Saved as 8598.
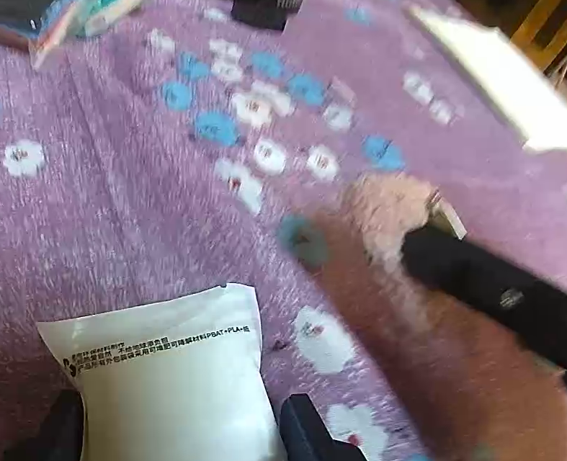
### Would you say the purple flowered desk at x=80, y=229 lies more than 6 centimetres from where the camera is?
yes

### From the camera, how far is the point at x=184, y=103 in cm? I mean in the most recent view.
19.7 centimetres

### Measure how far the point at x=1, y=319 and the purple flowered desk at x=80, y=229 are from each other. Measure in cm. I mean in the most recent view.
4.3 centimetres

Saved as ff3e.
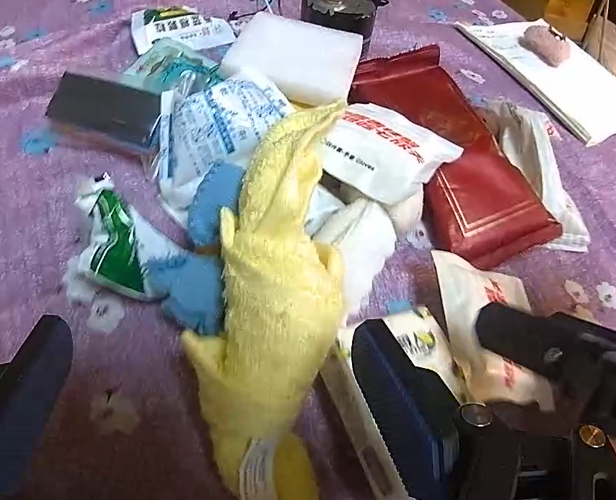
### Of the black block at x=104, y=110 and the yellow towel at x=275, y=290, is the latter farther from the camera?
no

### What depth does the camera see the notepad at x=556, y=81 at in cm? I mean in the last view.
37.2 centimetres

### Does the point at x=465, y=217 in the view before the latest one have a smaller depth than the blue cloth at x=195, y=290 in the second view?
no

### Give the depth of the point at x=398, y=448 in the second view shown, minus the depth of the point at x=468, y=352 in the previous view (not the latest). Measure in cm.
-9.3 centimetres

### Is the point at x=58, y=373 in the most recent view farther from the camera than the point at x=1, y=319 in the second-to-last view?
no

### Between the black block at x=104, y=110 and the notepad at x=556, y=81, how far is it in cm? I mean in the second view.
40.7 centimetres

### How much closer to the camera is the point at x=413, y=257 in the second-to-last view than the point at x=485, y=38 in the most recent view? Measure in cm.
27.0 centimetres

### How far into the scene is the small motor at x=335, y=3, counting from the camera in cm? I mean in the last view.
28.1 centimetres

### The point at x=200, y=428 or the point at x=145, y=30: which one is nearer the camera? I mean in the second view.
the point at x=200, y=428

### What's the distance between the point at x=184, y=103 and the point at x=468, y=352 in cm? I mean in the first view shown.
16.9 centimetres

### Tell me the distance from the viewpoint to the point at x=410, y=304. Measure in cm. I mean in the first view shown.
13.6 centimetres

